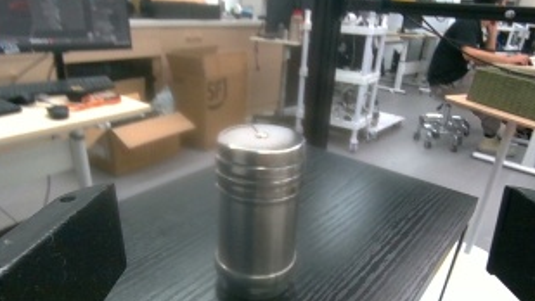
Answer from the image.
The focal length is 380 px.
Lengthwise, the canister comes in at around 3.3 in.
The width across the canister works out to 1.4 in.
